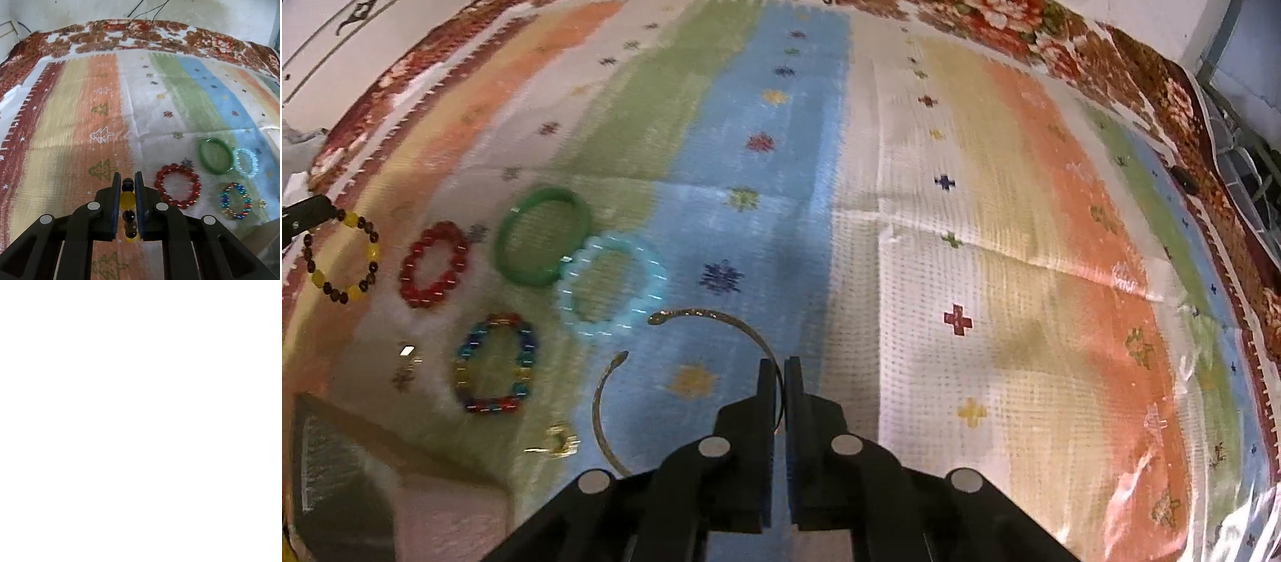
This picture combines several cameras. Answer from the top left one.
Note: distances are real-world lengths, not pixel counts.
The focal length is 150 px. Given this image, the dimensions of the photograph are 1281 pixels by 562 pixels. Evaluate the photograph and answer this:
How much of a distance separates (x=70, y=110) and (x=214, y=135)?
11.91 inches

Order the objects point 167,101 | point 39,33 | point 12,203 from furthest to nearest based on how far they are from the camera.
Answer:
point 39,33 → point 167,101 → point 12,203

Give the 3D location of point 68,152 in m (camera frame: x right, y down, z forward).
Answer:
(-0.118, 0.021, 0.233)

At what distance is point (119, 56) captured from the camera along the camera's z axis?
495mm

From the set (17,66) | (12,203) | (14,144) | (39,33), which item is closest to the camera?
(12,203)

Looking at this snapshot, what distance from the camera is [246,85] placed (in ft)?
1.560

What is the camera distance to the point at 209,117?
12.61 inches

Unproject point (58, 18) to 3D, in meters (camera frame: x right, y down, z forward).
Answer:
(-0.515, -0.803, 0.663)

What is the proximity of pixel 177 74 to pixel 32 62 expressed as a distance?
22.67 inches

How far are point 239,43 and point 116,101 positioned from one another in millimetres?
1025

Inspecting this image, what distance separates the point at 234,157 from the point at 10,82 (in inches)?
26.90

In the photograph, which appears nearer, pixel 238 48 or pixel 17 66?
pixel 17 66

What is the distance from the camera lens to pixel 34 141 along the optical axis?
0.786 feet

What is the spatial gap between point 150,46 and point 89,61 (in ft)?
1.001

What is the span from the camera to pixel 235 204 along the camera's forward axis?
198mm

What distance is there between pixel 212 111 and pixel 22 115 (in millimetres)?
452

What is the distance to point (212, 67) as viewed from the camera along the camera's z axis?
53.2 cm

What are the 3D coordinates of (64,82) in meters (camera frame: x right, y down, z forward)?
(-0.210, -0.162, 0.372)

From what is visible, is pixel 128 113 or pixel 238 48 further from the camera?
pixel 238 48

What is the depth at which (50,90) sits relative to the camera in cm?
34.9

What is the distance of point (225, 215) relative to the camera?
0.611 feet

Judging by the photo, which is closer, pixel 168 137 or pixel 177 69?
pixel 168 137

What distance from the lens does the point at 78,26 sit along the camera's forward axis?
70.0cm
